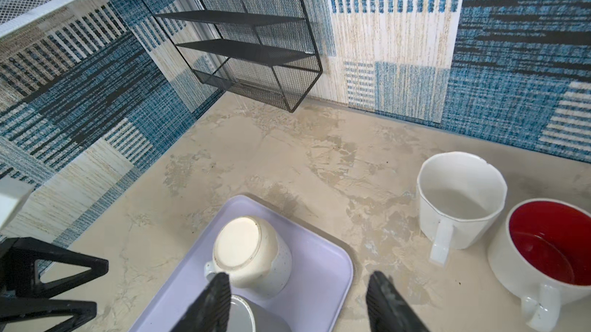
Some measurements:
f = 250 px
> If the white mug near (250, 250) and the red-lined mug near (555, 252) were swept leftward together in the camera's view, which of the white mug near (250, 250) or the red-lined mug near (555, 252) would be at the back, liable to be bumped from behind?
the red-lined mug
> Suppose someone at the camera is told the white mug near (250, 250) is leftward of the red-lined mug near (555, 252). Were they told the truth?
yes
